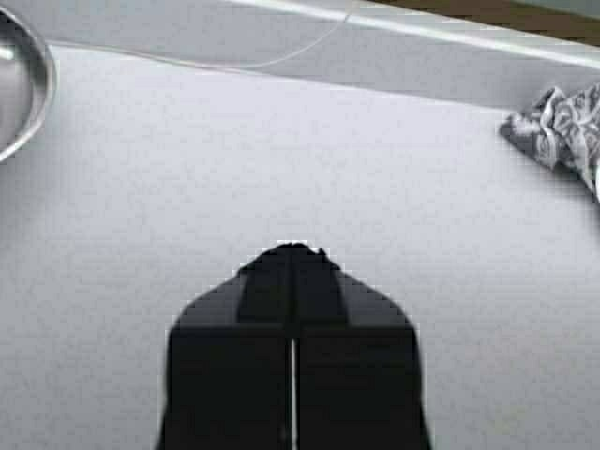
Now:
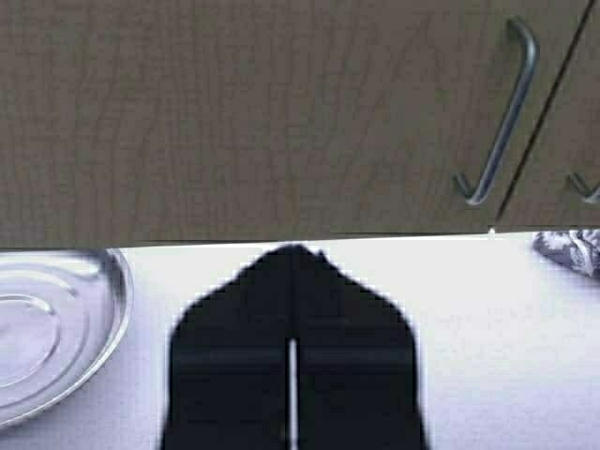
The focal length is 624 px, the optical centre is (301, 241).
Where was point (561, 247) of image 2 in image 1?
[528, 134]
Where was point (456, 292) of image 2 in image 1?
[411, 159]
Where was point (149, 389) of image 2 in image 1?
[60, 194]
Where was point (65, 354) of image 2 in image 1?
out of view
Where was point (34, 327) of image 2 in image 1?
out of view
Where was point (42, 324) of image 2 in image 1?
out of view
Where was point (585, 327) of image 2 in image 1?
[533, 219]
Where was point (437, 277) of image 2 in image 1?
[395, 140]
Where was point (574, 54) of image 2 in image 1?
out of view
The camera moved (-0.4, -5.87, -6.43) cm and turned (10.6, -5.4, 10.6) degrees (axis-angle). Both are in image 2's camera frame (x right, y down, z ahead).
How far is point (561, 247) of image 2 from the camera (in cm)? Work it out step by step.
Match in image 1: (528, 134)
Lens distortion: small
Without the rotation = (528, 134) rotated by (-10.6, 5.4, -10.6) degrees = (578, 202)
Shift in y = 202 - 247 = -45 px
Pixels from centre = 202 - 241 = -39 px
Depth = (focal length * move down - pixels from centre * move ahead) / shift = (624 * (-5.87) - (-39) * (-6.43)) / (-45) = (-3662.88 - 250.77) / (-45) = -3913.65 / (-45) = 87.0 cm
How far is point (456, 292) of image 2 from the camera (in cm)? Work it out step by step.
Match in image 1: (411, 159)
Lens distortion: small
Without the rotation = (411, 159) rotated by (-10.6, 5.4, -10.6) degrees = (465, 249)
Shift in y = 249 - 292 = -43 px
Pixels from centre = 249 - 241 = 8 px
Depth = (focal length * move down - pixels from centre * move ahead) / shift = (624 * (-5.87) - 8 * (-6.43)) / (-43) = (-3662.88 - (-51.44)) / (-43) = -3611.44 / (-43) = 84.0 cm
